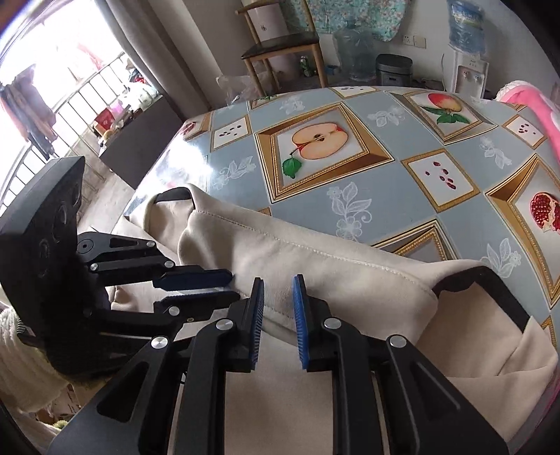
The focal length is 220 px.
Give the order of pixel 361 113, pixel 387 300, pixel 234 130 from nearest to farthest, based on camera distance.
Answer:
pixel 387 300
pixel 361 113
pixel 234 130

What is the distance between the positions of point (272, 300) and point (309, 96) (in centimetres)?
30.1

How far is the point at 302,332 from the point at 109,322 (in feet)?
0.359

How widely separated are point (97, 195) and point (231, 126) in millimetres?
2302

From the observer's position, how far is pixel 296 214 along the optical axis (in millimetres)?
191

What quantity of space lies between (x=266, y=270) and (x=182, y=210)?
0.458 feet

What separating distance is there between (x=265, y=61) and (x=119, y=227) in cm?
138.7

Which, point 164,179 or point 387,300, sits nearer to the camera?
point 387,300

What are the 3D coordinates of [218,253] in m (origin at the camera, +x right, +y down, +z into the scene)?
(-0.047, 0.017, 0.170)

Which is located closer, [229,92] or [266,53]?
[266,53]

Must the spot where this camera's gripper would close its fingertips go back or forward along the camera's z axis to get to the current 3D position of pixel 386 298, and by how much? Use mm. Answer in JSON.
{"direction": "back", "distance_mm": 20}

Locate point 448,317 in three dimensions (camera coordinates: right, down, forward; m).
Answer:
(0.123, 0.061, 0.108)

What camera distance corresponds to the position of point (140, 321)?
0.101 meters

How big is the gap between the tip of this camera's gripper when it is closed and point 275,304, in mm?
13

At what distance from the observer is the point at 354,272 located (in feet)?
0.402

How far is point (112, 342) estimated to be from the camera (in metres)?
0.082

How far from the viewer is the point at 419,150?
18.2cm

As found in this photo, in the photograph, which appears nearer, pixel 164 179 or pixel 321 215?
pixel 321 215

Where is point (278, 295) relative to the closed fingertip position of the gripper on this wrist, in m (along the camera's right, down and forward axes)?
(-0.001, 0.005, 0.008)

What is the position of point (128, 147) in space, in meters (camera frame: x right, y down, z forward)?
(-0.917, -0.523, 1.023)

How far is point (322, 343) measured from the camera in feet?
0.239

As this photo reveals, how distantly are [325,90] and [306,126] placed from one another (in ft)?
0.341

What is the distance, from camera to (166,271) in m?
0.141

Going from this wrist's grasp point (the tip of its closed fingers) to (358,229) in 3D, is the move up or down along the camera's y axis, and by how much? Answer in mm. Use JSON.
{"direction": "up", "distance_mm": 39}

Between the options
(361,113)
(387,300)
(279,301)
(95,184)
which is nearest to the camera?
(387,300)

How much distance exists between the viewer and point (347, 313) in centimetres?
11.5

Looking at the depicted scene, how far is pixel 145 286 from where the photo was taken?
18.0 centimetres
